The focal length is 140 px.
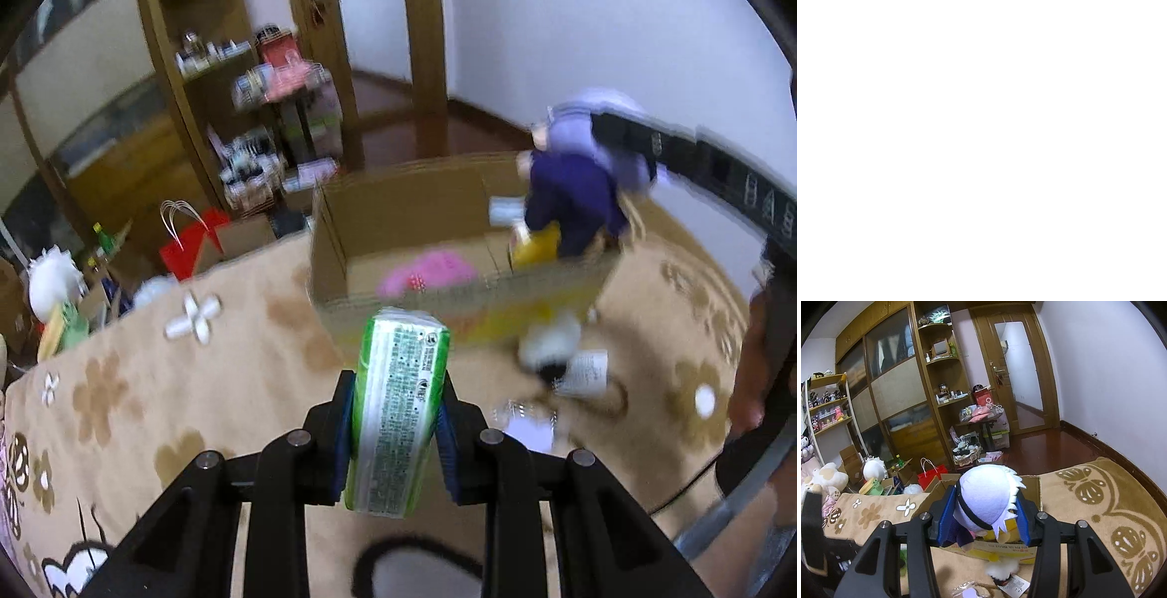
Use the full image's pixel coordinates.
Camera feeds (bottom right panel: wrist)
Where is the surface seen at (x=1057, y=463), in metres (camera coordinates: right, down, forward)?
(0.695, 0.108, 1.216)

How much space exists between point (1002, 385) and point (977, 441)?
2.729ft

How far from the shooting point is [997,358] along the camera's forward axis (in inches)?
60.56

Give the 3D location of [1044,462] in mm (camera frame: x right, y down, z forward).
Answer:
(584, 99, 1282)

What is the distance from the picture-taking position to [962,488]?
110 mm

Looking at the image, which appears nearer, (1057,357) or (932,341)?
(932,341)

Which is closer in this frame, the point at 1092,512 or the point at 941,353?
the point at 1092,512

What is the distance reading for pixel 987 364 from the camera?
1562 millimetres

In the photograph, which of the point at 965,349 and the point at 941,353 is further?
the point at 965,349

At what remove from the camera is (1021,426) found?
2010mm

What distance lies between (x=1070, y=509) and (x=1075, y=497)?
42 mm

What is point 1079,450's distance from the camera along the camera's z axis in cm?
128.2

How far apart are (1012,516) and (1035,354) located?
6.794ft

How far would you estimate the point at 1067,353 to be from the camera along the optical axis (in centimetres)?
113.4

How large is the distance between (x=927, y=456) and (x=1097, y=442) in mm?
1880

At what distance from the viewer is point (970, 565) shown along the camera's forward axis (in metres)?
0.222

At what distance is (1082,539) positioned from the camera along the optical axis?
0.164 ft
